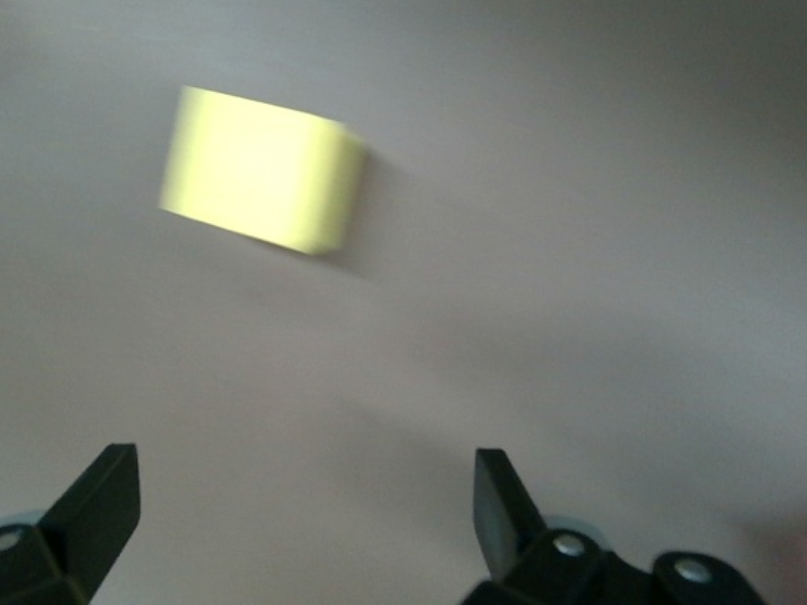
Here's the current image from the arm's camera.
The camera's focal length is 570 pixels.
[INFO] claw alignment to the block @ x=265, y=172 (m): left by 0.026, up by 0.084
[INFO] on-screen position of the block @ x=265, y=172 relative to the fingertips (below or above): above
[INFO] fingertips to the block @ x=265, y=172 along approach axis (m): 0.104
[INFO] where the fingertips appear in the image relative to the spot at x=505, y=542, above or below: above
